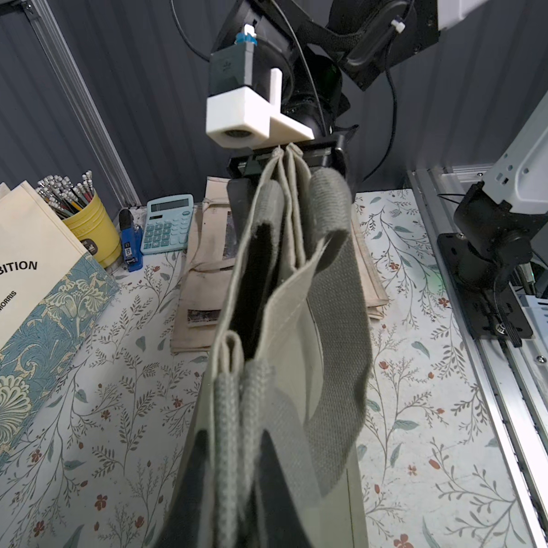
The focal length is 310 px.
Depth-wise, of the blue calculator and the yellow pencil cup, the nearer is the yellow pencil cup.
To fit around the yellow pencil cup, the fingers should spread 0.071 meters.
Based on the photo, the length of the yellow pencil cup is estimated at 0.121 meters.
distance from the blue calculator at <171, 212> to the yellow pencil cup at <92, 227> is roughly 0.198 meters
